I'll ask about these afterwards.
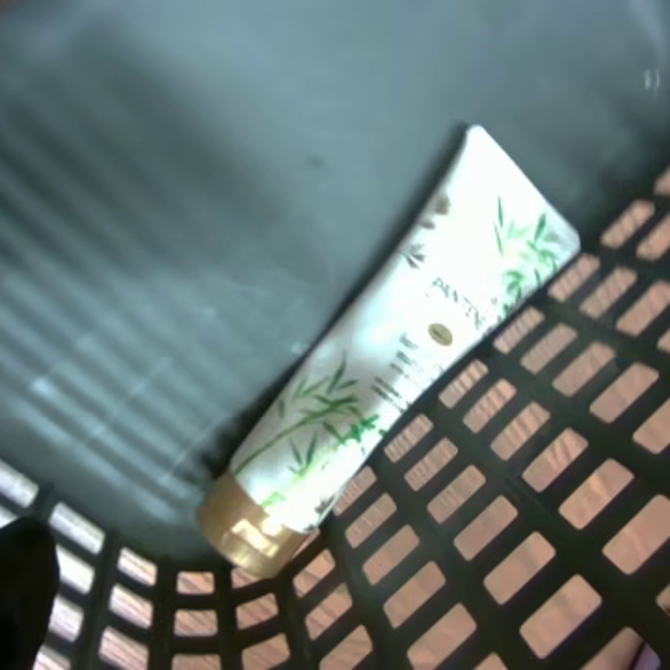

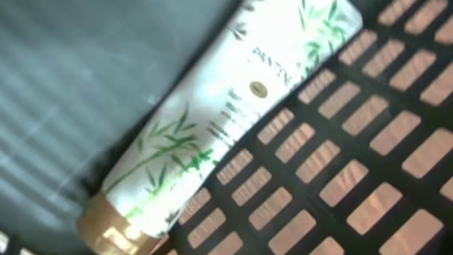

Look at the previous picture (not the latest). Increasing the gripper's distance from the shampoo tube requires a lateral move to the left.
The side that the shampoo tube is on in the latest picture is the right.
